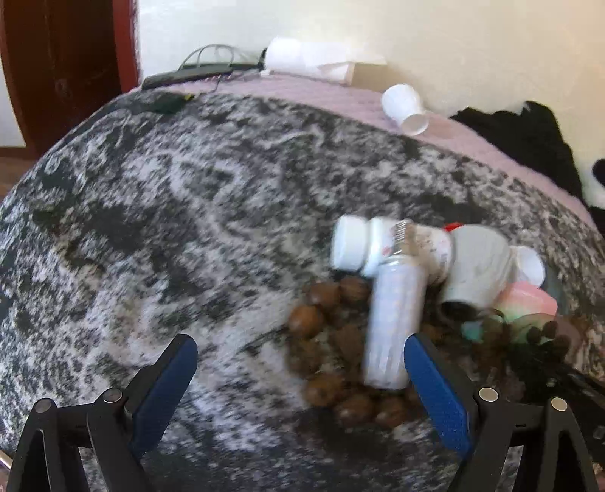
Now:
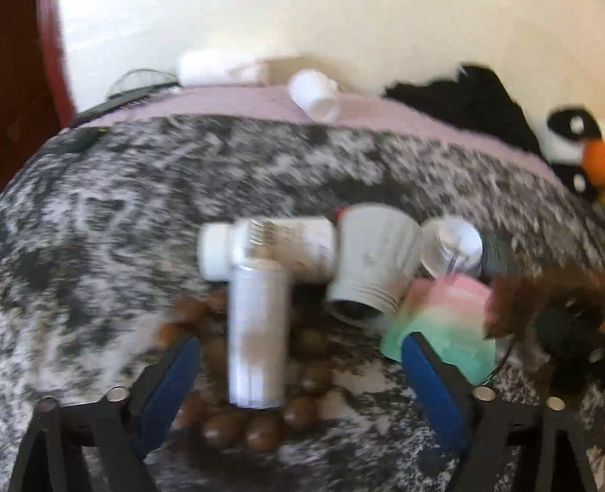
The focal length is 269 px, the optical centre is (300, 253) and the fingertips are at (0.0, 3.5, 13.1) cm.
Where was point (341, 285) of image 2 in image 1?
[455, 290]
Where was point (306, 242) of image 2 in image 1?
[432, 248]
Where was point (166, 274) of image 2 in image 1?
[287, 256]
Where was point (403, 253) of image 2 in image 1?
[501, 270]
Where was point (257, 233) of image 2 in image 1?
[403, 232]
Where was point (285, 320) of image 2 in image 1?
[420, 313]
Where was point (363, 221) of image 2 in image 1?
[476, 238]
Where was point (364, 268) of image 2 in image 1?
[475, 278]
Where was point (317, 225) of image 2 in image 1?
[440, 234]
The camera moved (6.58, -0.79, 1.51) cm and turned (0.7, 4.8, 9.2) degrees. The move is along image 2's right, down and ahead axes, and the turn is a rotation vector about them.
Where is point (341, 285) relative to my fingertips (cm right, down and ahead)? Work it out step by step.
Match in image 1: (455, 290)
Lens distortion: too large to triangulate
Estimated depth: about 13.7 cm
Right of the camera = (x - centre x) * depth / focal length = (341 - 300) * 13.7 / 269 = 2.1 cm
Down from the camera = (y - centre y) * depth / focal length = (285 - 253) * 13.7 / 269 = 1.6 cm
From the fingertips = (right, down, depth) - fingertips = (2.1, 1.6, 13.7) - (0.0, 3.5, 13.1) = (2.1, -1.9, 0.6) cm
Would the fingertips close on that exact spot? maybe
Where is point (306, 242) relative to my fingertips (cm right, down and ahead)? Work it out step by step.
Match in image 1: (432, 248)
Lens distortion: too large to triangulate
Estimated depth: about 14.6 cm
Right of the camera = (x - centre x) * depth / focal length = (306 - 300) * 14.6 / 269 = 0.3 cm
Down from the camera = (y - centre y) * depth / focal length = (242 - 253) * 14.6 / 269 = -0.6 cm
From the fingertips = (right, down, depth) - fingertips = (0.3, -0.6, 14.6) - (0.0, 3.5, 13.1) = (0.3, -4.1, 1.5) cm
Would the fingertips close on that exact spot? no
